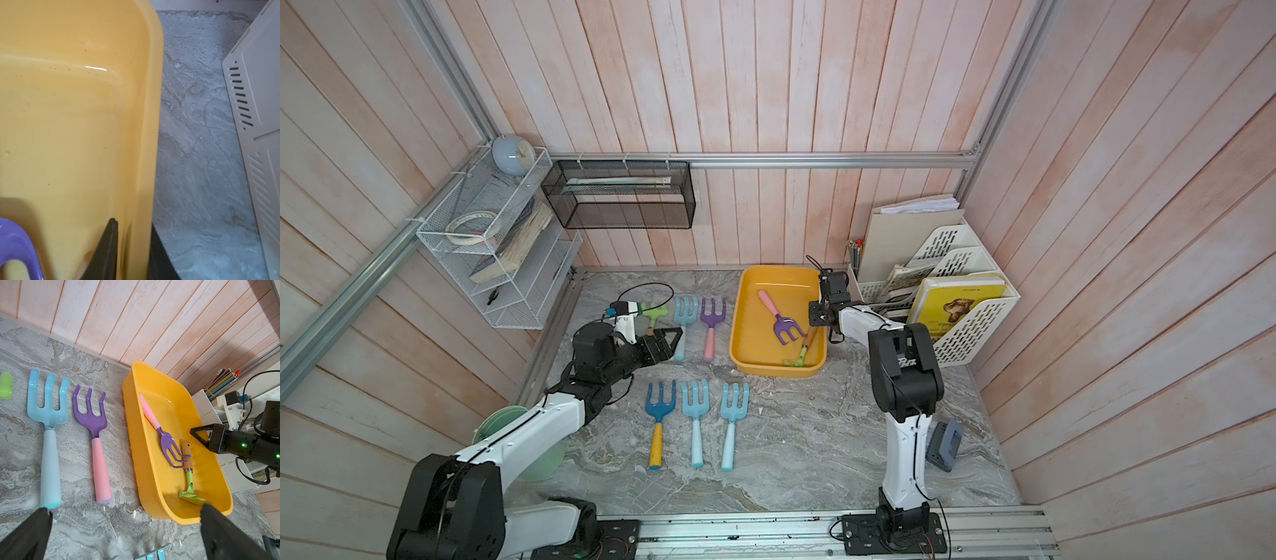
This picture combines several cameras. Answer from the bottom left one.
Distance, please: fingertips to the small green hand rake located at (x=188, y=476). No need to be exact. approx. 35 cm
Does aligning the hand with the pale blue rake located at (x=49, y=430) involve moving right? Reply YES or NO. NO
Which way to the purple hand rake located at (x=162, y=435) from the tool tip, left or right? right
